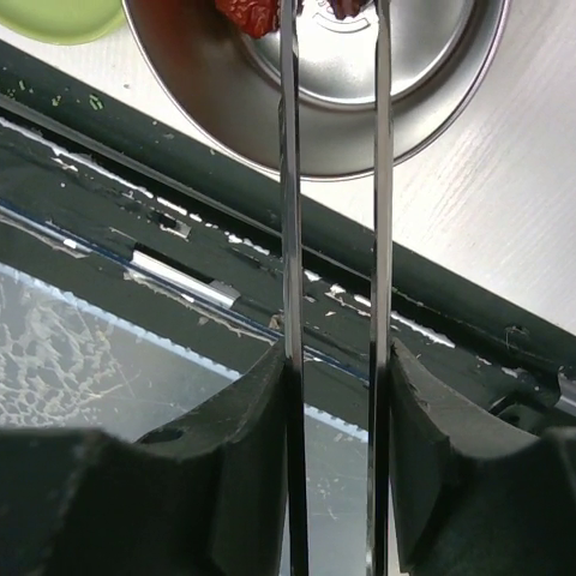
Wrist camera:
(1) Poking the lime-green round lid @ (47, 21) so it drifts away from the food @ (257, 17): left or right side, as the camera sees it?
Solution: Right.
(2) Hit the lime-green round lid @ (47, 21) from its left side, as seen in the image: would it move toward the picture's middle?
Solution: Yes.
